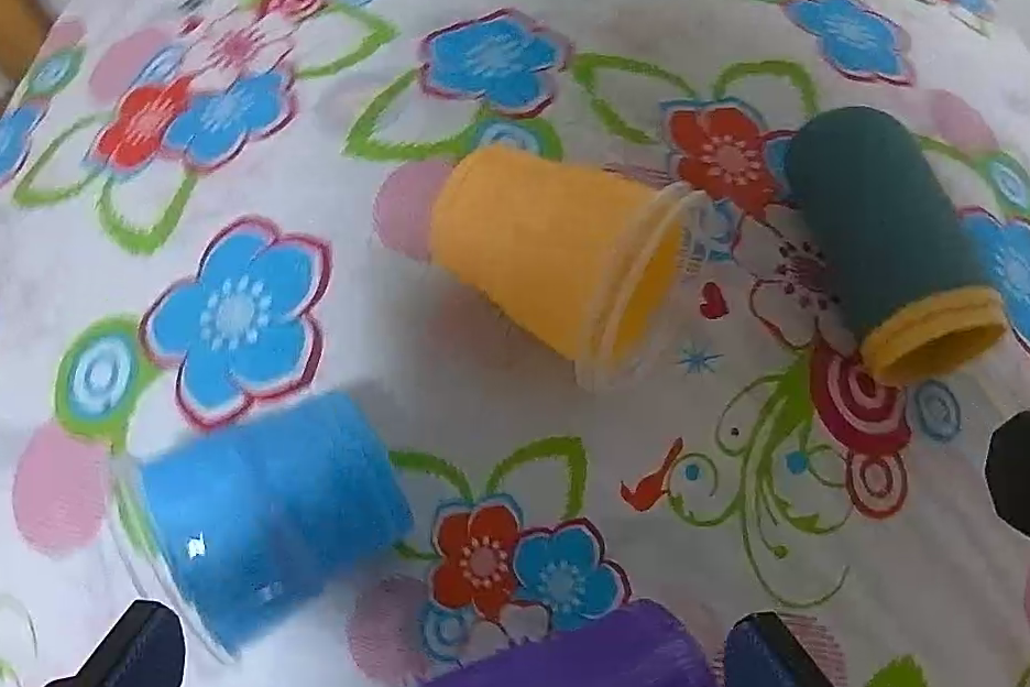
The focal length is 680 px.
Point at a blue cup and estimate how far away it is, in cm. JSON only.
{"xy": [267, 505], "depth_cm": 18.3}
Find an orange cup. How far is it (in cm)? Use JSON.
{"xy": [580, 252], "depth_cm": 19.1}
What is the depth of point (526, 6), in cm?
32.1
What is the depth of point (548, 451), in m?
0.240
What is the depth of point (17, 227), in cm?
30.7
